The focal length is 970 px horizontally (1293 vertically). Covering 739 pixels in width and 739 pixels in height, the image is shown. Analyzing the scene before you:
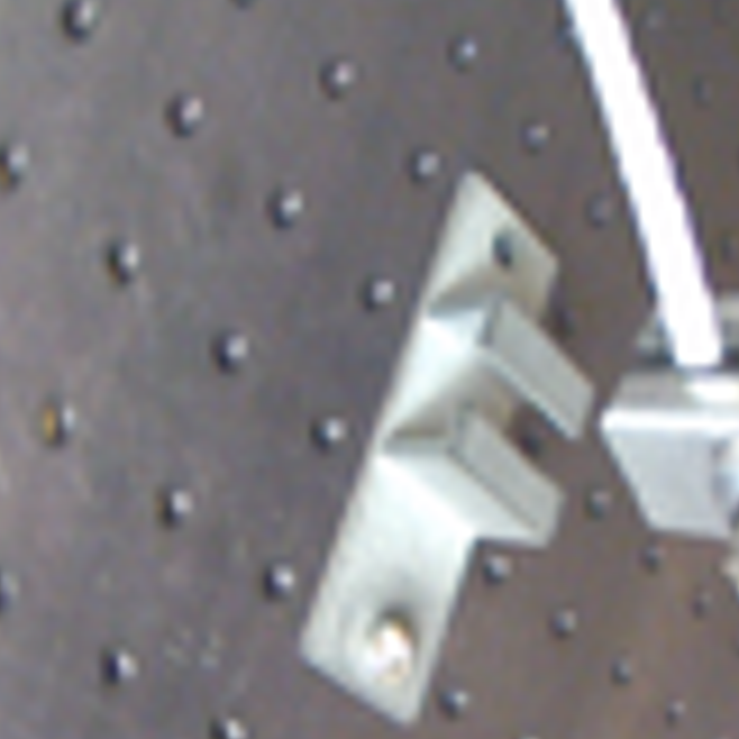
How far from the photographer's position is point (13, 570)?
160mm

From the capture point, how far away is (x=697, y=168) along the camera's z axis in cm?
26.2

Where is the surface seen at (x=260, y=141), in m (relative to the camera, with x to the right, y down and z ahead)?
(-0.022, -0.034, 0.189)

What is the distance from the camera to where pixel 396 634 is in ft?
0.637

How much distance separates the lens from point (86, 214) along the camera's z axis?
0.170m

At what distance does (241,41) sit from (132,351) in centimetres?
5.1

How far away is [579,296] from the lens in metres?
0.234

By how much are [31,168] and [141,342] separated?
0.031 metres

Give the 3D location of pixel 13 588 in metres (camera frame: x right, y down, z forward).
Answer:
(-0.062, 0.028, 0.160)

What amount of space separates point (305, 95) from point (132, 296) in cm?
4.8

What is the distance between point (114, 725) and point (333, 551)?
52 millimetres

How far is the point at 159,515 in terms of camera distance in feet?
0.580

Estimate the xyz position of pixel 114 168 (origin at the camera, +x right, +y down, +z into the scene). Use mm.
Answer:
(-47, -27, 172)

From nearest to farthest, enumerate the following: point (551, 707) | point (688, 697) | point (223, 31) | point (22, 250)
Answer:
point (22, 250), point (223, 31), point (551, 707), point (688, 697)

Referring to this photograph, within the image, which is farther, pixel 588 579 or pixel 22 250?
pixel 588 579

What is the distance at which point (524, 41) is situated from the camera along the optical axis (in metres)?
0.227

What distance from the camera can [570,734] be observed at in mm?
229

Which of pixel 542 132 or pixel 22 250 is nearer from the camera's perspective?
pixel 22 250

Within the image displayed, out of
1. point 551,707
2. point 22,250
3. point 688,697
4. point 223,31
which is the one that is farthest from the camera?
point 688,697

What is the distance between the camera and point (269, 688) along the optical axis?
0.612 feet

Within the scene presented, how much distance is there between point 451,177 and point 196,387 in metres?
0.070

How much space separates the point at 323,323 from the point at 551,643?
8.3cm

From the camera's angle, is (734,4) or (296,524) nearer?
(296,524)
